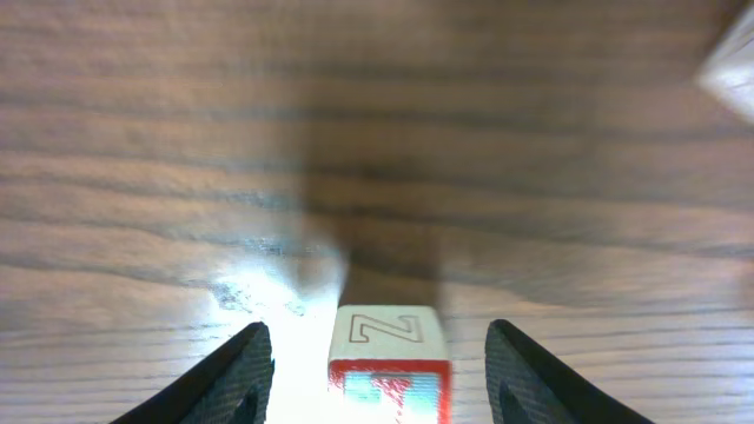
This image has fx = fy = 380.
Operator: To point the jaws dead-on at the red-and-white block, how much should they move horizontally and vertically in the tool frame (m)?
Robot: Right 0.005 m, down 0.001 m.
